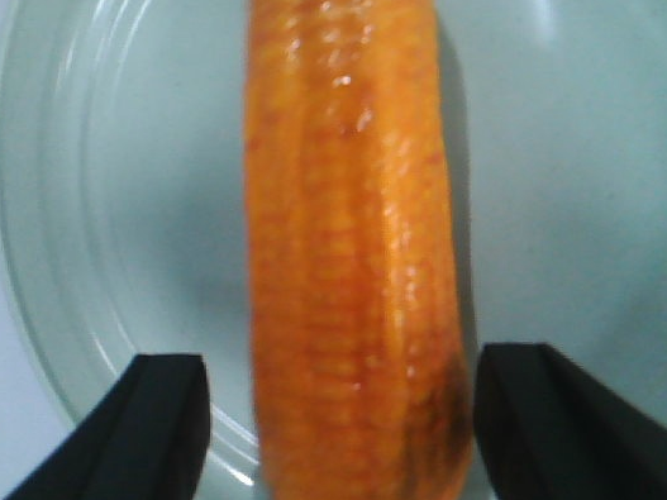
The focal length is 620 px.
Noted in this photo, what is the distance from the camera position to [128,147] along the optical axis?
178 mm

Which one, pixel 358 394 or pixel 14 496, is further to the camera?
pixel 358 394

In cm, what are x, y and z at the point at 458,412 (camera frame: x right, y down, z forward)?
(2.4, 3.1, 12.3)

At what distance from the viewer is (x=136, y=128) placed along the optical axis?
0.177m

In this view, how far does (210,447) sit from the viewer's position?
168mm

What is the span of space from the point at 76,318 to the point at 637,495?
14.3 centimetres

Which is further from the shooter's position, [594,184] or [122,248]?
[122,248]

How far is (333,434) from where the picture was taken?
120mm

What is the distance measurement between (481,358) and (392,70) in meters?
0.057

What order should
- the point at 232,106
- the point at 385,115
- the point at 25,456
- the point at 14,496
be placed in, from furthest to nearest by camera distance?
the point at 25,456 > the point at 232,106 > the point at 385,115 > the point at 14,496

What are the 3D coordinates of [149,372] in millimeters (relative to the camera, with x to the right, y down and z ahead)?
(-29, 19, 98)

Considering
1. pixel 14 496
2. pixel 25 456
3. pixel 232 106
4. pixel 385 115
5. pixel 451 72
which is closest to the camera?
pixel 14 496

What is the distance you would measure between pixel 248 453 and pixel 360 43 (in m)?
0.108

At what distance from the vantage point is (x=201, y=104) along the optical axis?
0.559 ft

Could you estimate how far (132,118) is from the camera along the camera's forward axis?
0.177m

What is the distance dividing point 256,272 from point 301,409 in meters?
0.029

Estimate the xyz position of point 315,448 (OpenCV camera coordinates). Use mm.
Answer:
(-3, 38, 122)

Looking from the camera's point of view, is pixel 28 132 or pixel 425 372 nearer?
pixel 425 372

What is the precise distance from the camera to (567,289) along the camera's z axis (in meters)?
0.141

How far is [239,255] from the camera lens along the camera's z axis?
17.1cm

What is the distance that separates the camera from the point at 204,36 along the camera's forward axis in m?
0.167

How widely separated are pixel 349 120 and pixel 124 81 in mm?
88

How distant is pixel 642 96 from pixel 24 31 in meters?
0.152
